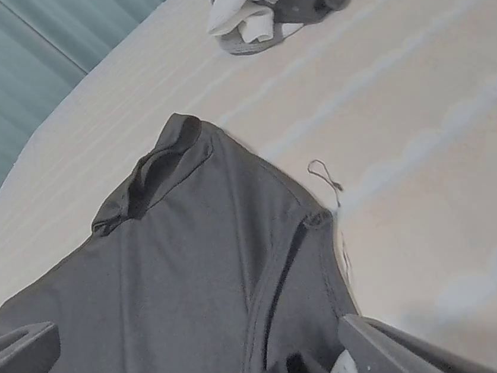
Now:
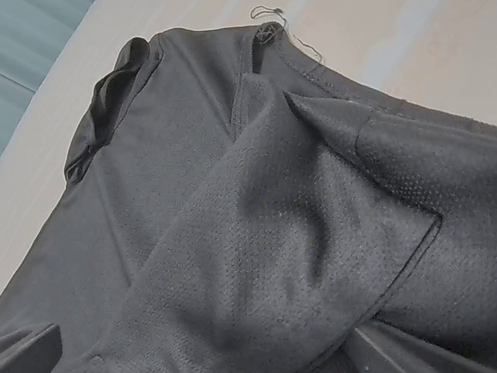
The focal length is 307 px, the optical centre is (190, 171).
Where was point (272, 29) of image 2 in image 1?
[323, 218]
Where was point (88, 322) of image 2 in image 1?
out of view
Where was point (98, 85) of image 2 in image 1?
[141, 161]
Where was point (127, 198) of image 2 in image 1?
[143, 301]
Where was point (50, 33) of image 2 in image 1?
[113, 19]
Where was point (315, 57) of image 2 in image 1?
[348, 275]
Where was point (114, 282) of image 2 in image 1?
[114, 372]
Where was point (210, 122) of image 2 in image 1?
[234, 278]
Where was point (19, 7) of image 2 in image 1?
out of view
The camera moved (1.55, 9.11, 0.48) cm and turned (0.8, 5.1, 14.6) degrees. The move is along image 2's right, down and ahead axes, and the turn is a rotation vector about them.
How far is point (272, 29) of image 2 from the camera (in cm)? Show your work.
Same point in image 1: (323, 218)
Lens distortion: too large to triangulate
Estimated depth ≈ 16.5 cm
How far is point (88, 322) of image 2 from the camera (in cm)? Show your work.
Same point in image 1: out of view, so can't triangulate
Estimated depth ≈ 19.5 cm
